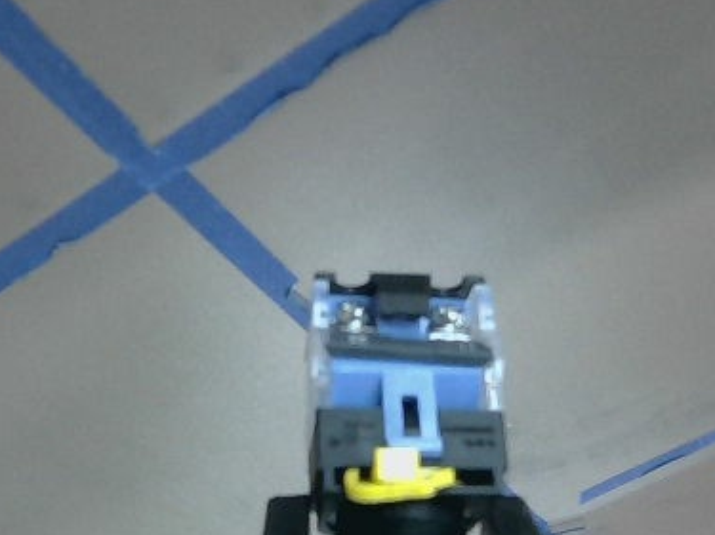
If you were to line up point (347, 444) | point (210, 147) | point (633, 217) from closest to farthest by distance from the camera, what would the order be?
point (347, 444) → point (210, 147) → point (633, 217)

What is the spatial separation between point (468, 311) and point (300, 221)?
0.284 feet

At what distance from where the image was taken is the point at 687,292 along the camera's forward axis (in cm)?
28.5

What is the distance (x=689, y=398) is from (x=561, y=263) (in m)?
0.11

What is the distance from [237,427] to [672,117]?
0.16 m

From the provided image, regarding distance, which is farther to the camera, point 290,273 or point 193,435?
point 193,435

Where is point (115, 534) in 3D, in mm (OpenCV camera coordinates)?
(-93, 102, 334)

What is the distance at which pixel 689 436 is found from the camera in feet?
1.19

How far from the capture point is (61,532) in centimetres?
32.5

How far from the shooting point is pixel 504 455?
0.442ft

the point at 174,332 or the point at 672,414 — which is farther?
the point at 672,414

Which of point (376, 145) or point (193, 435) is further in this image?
point (193, 435)

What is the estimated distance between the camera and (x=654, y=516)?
41.7 cm

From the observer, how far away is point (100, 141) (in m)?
0.20

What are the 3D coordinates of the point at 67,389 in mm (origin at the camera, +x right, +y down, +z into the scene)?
(-87, 37, 264)

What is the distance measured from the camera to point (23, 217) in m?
0.21

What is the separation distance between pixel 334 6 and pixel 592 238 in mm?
110

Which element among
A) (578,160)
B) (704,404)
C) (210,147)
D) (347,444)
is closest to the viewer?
(347,444)

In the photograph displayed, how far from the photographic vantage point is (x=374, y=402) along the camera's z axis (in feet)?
0.45

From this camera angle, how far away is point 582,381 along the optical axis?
0.31m

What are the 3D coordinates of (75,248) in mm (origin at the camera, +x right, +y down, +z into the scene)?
(-71, -5, 222)

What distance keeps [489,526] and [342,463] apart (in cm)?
3.1

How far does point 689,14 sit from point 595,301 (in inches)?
3.93
